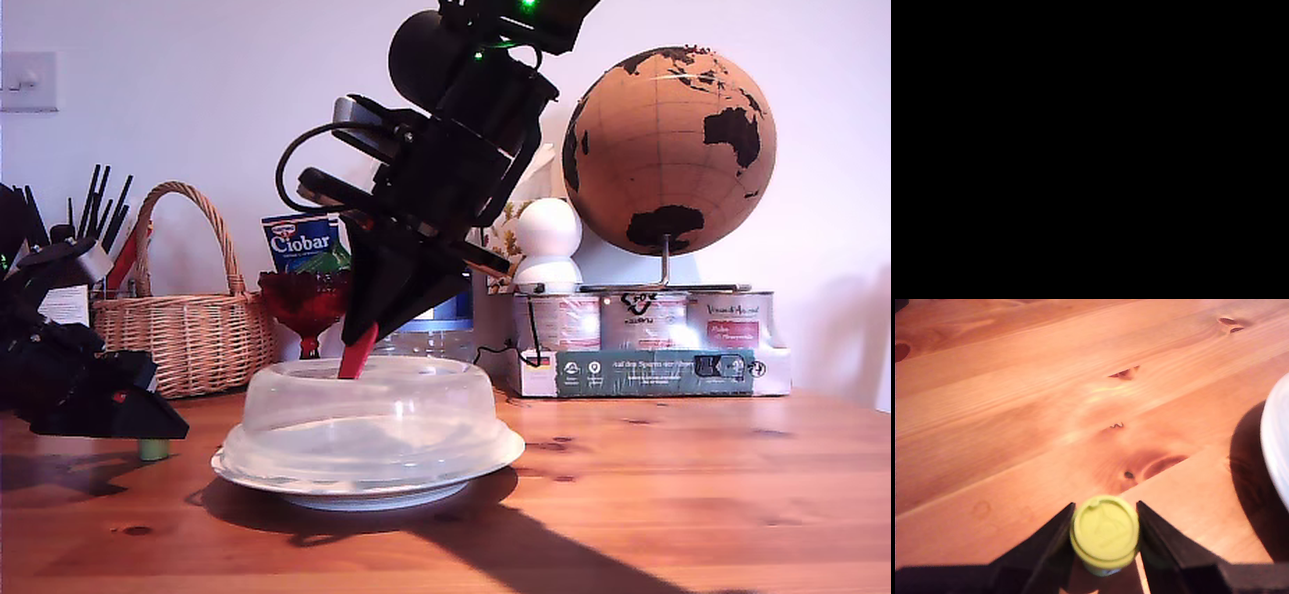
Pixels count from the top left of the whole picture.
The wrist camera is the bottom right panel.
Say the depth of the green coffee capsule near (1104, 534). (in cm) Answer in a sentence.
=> The range from the camera to the green coffee capsule near (1104, 534) is 10.8 cm.
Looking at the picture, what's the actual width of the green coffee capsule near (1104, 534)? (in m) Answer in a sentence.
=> To fit around the green coffee capsule near (1104, 534), the fingers should spread 0.029 m.
